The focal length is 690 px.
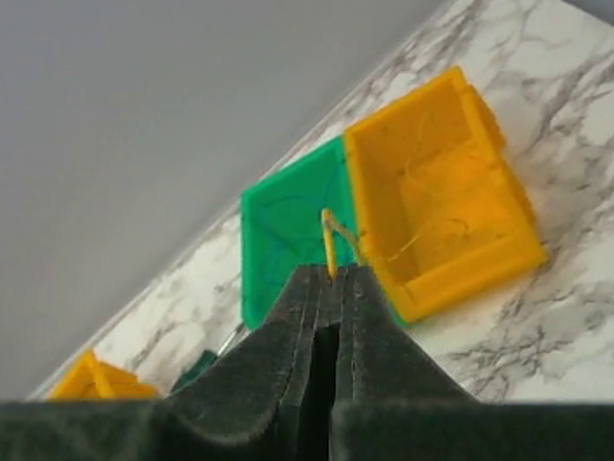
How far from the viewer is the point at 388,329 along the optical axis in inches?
4.07

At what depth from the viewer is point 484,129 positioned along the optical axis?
509 mm

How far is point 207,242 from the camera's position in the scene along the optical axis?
31.75 inches

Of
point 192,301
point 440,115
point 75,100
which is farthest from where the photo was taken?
point 192,301

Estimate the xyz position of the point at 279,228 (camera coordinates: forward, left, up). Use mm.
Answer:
(663, 26, 2)

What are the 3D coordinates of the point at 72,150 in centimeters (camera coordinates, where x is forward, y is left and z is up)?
(72.1, 24.1, 8.3)

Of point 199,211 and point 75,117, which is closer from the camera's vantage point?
point 75,117

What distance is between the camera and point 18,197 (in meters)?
0.733

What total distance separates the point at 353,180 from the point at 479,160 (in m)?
0.118

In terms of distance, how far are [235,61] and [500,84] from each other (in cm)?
27.7

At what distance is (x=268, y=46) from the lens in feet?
2.378

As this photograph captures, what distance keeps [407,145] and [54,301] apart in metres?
0.462

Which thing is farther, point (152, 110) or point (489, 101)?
point (152, 110)

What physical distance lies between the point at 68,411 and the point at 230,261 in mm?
729

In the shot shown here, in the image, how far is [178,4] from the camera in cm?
66.9

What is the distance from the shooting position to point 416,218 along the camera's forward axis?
60.9 centimetres

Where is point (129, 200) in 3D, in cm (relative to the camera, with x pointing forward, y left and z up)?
(77.7, 19.6, 3.4)

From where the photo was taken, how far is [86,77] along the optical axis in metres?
0.683

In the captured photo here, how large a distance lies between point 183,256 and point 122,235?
7.3cm

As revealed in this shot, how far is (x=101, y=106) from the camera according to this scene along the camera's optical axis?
705 mm

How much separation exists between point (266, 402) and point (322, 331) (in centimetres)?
2.7

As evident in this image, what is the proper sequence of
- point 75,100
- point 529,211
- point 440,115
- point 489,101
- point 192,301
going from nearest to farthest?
point 529,211, point 440,115, point 489,101, point 75,100, point 192,301

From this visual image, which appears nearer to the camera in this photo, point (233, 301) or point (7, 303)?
point (233, 301)
